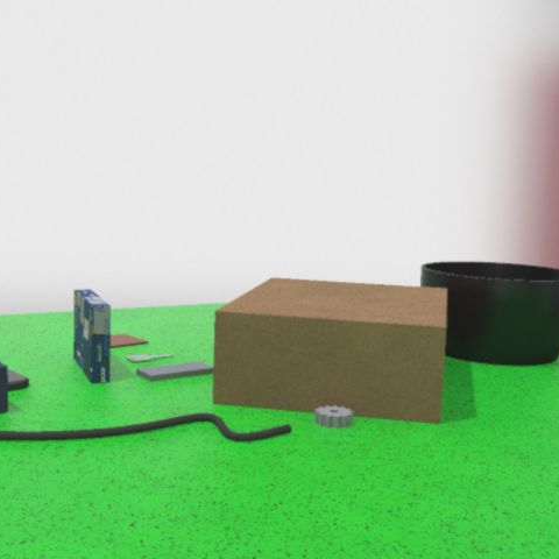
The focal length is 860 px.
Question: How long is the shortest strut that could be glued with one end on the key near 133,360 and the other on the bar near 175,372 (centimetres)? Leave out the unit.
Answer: 4.2

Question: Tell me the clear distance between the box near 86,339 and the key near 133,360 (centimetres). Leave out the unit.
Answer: 3.3

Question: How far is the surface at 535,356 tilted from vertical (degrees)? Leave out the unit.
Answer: 24

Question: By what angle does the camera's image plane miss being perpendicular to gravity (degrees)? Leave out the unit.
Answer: 82

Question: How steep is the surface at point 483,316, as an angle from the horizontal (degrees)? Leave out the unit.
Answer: 82

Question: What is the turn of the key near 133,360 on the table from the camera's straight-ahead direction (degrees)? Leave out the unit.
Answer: 58

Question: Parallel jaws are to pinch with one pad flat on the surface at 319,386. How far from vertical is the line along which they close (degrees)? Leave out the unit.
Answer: 90

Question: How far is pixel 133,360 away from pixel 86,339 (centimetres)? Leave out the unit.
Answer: 7.9

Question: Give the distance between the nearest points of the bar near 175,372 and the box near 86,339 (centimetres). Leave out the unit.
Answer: 2.9

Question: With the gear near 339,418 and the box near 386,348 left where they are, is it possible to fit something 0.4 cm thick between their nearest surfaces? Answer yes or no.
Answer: Yes.

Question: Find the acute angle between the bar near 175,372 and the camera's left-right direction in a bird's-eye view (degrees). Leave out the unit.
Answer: 35

